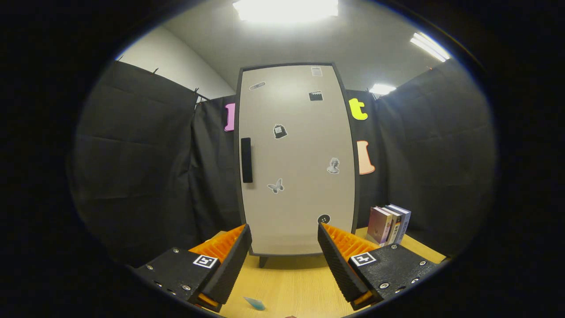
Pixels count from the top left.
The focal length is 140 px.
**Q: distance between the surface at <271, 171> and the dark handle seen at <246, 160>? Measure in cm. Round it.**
roughly 8cm

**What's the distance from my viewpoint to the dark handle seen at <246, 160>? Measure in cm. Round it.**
roughly 39cm

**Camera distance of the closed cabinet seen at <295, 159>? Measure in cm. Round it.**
roughly 39cm

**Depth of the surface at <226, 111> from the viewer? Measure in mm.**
roughly 1218mm

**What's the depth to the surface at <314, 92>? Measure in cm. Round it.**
roughly 39cm

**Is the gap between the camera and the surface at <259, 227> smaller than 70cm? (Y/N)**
Y

